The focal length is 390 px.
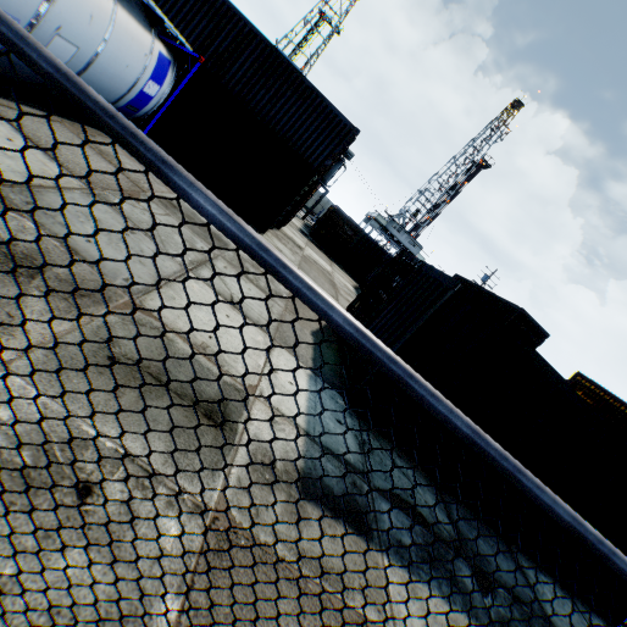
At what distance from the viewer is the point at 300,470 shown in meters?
4.60

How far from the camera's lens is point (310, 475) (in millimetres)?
4665

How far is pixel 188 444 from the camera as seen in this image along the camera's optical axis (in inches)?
144

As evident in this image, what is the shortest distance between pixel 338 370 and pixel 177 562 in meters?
5.93

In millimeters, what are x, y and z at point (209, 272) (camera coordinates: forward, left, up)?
(7438, 1928, 800)

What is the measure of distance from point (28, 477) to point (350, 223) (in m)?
27.0

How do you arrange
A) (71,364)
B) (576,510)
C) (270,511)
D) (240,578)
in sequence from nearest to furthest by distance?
(240,578), (71,364), (270,511), (576,510)

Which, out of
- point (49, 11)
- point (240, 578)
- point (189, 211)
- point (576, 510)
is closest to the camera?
point (240, 578)

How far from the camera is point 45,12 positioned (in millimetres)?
5759

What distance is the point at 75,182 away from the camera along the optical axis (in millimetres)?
6255

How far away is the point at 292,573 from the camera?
11.1 ft

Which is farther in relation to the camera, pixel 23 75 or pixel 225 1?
pixel 225 1

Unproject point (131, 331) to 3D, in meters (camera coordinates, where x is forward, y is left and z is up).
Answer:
(4.34, 1.93, -0.17)

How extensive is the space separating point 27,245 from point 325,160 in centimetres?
1559

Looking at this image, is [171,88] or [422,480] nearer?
[422,480]

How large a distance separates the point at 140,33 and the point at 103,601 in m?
9.57

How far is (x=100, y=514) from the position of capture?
105 inches

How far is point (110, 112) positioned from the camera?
3.38 ft

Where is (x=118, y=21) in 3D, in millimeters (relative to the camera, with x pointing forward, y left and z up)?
(7169, 3592, 5452)

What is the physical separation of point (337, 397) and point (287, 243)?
1146cm

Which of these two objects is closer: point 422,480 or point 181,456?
point 181,456

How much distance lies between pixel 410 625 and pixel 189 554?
247 cm

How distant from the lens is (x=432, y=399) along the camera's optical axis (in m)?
1.24
